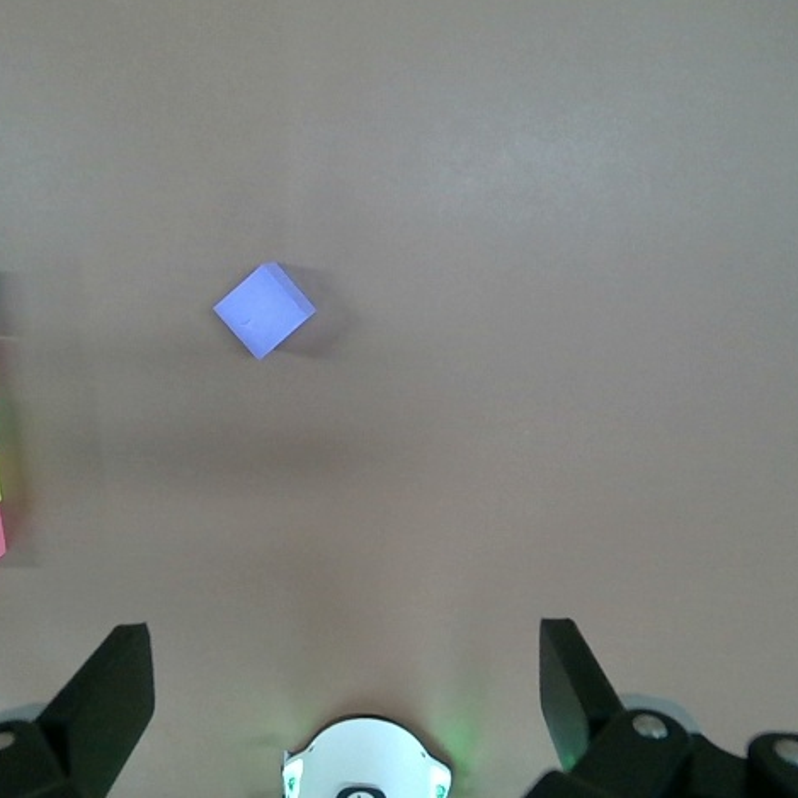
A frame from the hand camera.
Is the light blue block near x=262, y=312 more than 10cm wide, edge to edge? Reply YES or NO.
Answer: NO
